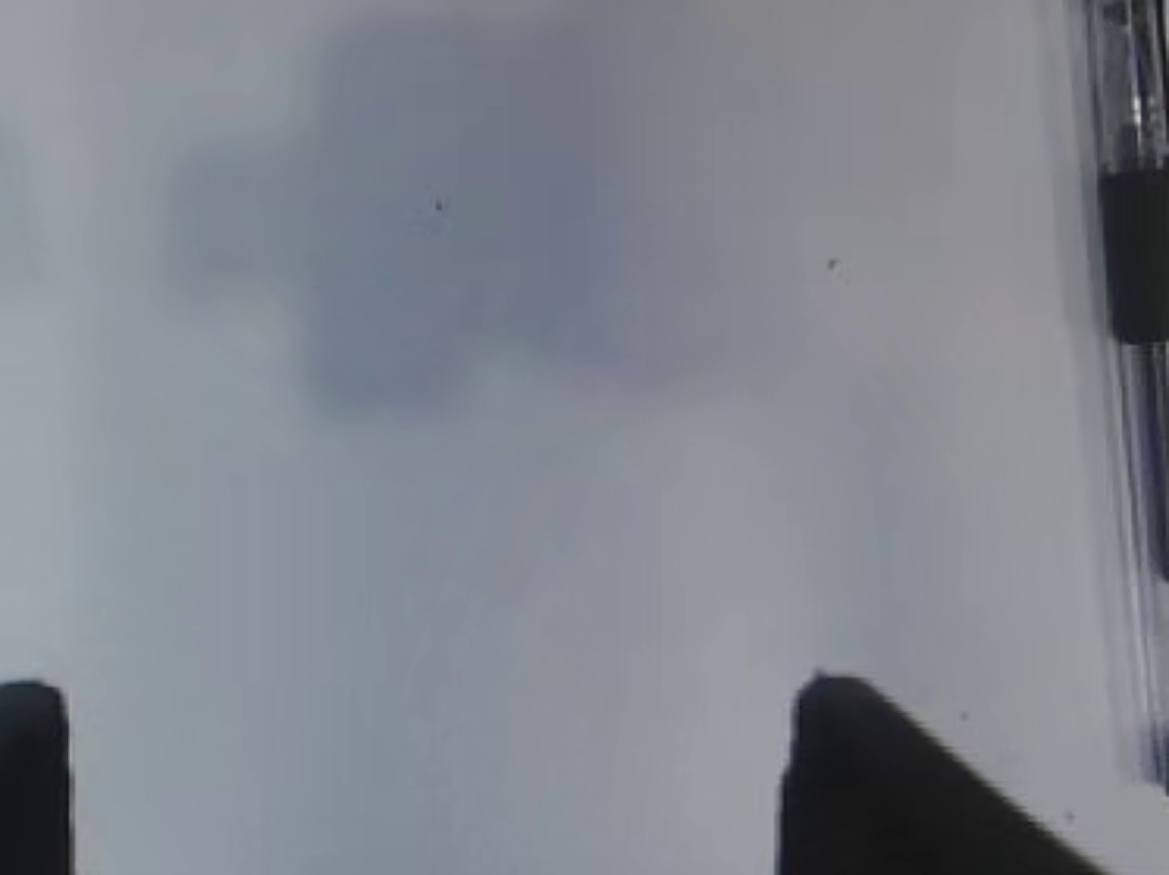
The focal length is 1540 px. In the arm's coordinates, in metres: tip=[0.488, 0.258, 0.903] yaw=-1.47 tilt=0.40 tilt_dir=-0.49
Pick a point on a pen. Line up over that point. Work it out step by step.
Pen: at (1145, 343)
Spot straight below the gripper: (235, 548)
Gap right in the image ≈ 0.160 m
Gap up in the image ≈ 0.034 m
Image right, in the arm's axes = (cos(yaw), sin(yaw)) = (cos(-1.47), sin(-1.47)) = (0.101, -0.995)
Image up, in the arm's axes = (-sin(yaw), cos(yaw)) = (0.995, 0.101)
Move = gap right × image right + gap up × image up = 0.160 × (0.101, -0.995) + 0.034 × (0.995, 0.101) = (0.050, -0.156) m
Target = tip + move = (0.488, 0.258) + (0.050, -0.156) = (0.538, 0.102) m
Distance to move = √(0.050² + (-0.156)²) = 0.164 m
Lined up before the move (within 0.02 m)? 0.164 ≥ 0.02, so no
